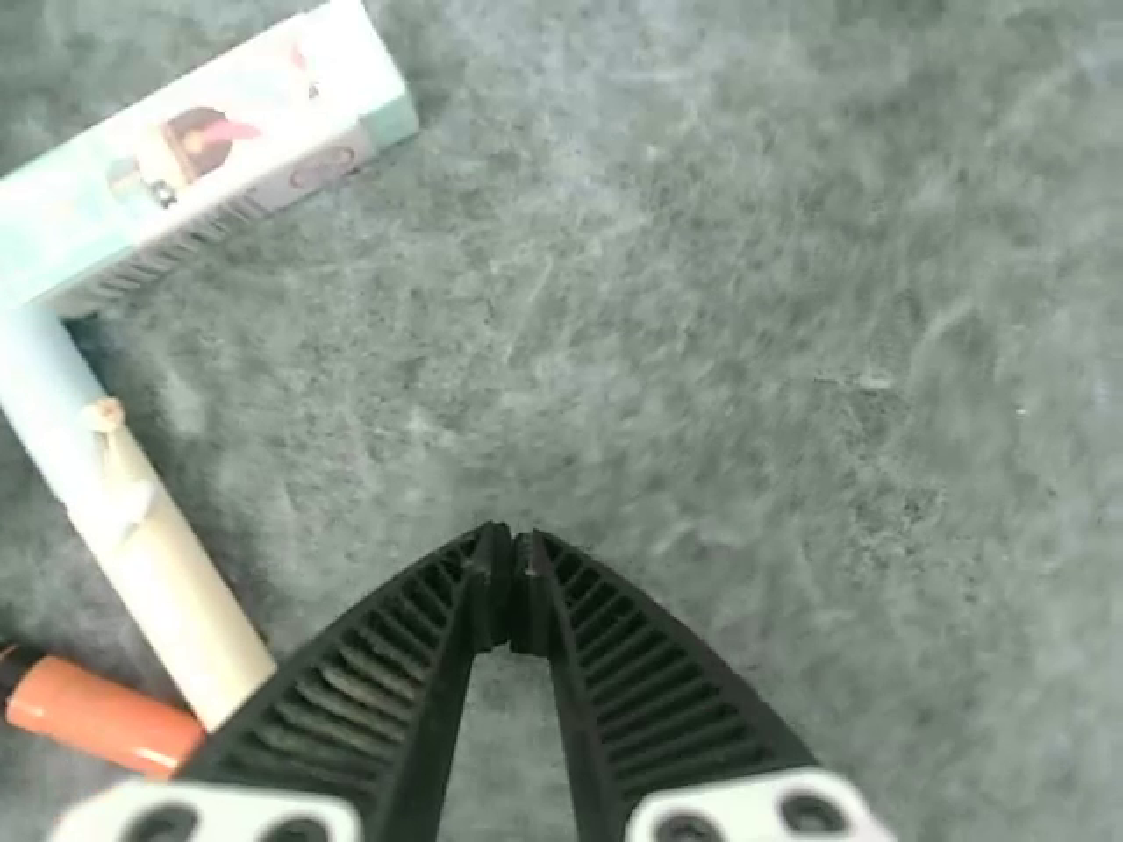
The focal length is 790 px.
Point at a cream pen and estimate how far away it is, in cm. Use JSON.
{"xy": [167, 577], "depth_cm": 10.8}
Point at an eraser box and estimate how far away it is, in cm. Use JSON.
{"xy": [195, 158], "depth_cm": 10.2}
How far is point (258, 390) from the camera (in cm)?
11.6
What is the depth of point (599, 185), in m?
0.12
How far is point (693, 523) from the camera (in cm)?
11.8
